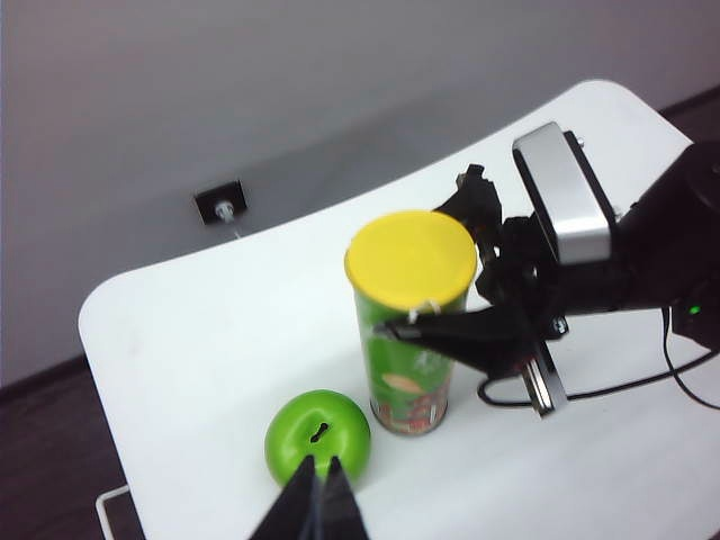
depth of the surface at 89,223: 85.6 cm
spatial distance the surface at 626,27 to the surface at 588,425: 105.6 cm
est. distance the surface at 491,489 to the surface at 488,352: 19.0 cm
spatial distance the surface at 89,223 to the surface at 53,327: 29.3 cm
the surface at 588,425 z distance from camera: 44.2 cm
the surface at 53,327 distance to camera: 101.3 cm
